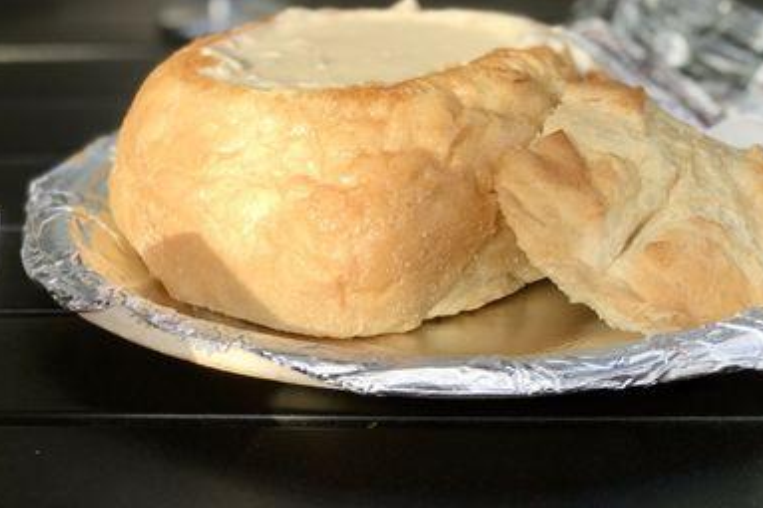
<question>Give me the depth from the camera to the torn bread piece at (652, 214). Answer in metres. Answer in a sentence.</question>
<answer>The torn bread piece at (652, 214) lies at roughly 0.709 metres from the camera.</answer>
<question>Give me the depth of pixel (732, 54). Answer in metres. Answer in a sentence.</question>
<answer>Pixel (732, 54) lies at roughly 0.901 metres from the camera.</answer>
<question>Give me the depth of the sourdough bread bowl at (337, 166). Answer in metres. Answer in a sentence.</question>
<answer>The sourdough bread bowl at (337, 166) lies at roughly 0.714 metres from the camera.</answer>
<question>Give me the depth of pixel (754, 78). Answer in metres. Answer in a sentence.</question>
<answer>Pixel (754, 78) lies at roughly 0.887 metres from the camera.</answer>
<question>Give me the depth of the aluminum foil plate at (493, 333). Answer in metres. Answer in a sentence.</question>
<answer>The aluminum foil plate at (493, 333) lies at roughly 0.731 metres from the camera.</answer>
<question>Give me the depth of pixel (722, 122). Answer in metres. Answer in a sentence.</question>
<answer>Pixel (722, 122) lies at roughly 0.840 metres from the camera.</answer>
